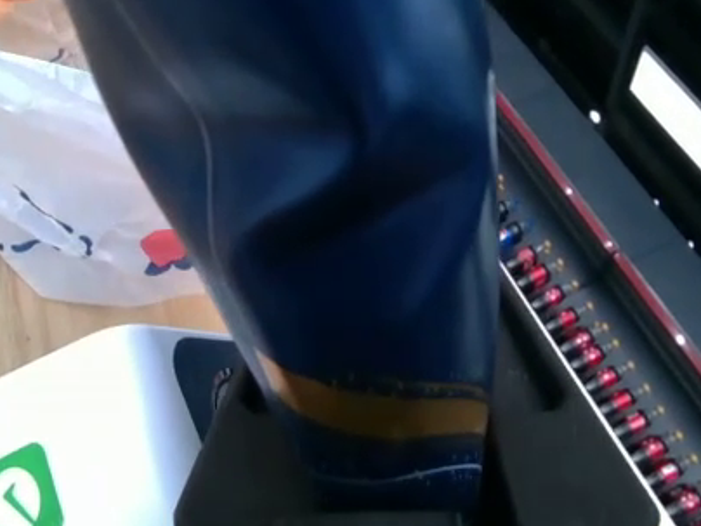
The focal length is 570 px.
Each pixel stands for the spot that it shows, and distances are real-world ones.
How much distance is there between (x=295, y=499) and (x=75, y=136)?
114 millimetres

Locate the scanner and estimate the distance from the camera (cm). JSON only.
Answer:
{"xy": [47, 473], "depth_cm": 10.8}

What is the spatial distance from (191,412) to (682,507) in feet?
7.021

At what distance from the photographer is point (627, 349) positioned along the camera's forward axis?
2054 mm

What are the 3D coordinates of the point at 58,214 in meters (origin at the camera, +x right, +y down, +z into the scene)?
(-0.086, -0.014, 0.165)

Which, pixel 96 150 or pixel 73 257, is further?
pixel 73 257

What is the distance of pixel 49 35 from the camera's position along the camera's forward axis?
0.964 feet

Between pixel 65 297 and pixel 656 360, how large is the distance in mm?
2216

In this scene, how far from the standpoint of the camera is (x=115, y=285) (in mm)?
210

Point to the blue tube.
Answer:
[309,195]

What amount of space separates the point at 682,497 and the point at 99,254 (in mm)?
2127

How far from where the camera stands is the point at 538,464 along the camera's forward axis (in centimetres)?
7.0

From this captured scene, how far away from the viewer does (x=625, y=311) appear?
83.77 inches

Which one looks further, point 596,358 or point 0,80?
point 596,358

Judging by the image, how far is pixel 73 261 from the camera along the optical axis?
186 millimetres

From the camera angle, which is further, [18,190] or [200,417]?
[18,190]

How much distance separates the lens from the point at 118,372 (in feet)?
0.375

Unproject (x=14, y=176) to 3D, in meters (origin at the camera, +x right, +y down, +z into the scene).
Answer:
(-0.089, -0.023, 0.148)

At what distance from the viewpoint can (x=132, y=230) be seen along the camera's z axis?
0.188 m
